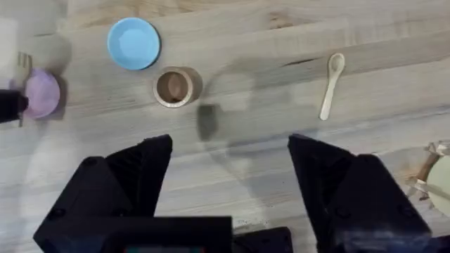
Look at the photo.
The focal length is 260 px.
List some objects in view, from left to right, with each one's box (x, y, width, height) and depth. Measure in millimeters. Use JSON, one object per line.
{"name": "wooden fork", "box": [13, 52, 19, 75], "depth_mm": 370}
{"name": "purple plate", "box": [24, 68, 36, 51], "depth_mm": 404}
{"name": "blue plate", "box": [107, 18, 54, 52], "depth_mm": 403}
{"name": "wooden cup", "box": [153, 67, 49, 41], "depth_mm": 383}
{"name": "wooden spoon", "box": [319, 53, 26, 67], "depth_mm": 418}

